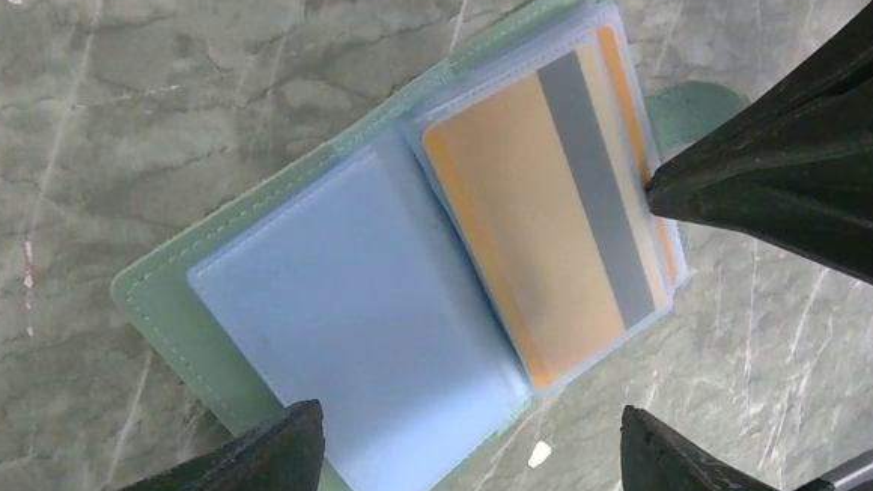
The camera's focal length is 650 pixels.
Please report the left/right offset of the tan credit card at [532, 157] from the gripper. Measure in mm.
Probably 15 mm to the right.
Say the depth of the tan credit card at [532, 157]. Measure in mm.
The tan credit card at [532, 157] sits about 173 mm away.
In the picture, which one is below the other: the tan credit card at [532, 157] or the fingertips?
The fingertips appear below the tan credit card at [532, 157] in the picture.
